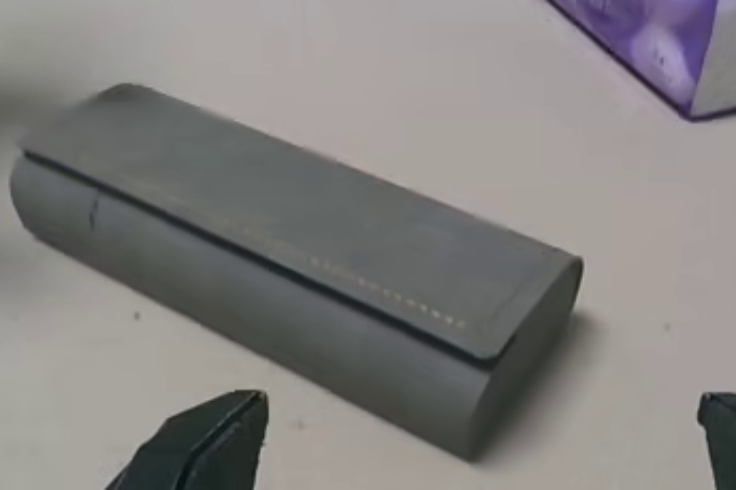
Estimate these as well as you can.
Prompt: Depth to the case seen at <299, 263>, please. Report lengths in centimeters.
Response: 20.5

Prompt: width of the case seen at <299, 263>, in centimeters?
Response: 5.8

